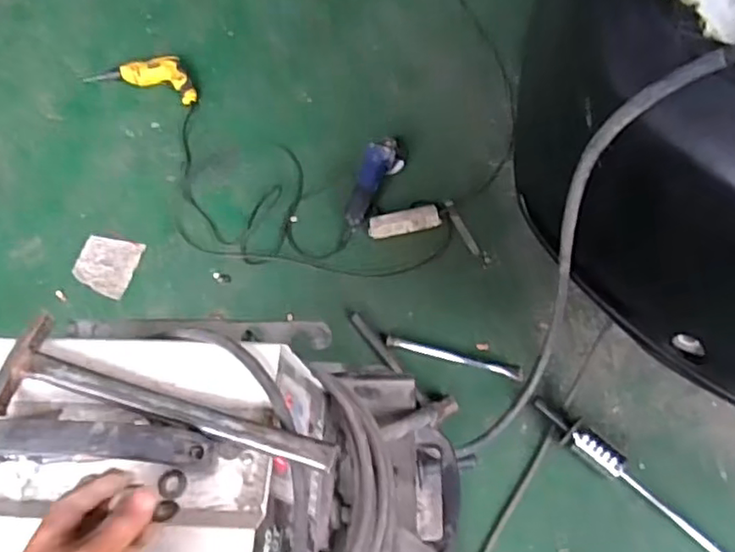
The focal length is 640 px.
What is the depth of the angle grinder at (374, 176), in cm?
164.5
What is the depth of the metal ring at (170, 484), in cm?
53.4
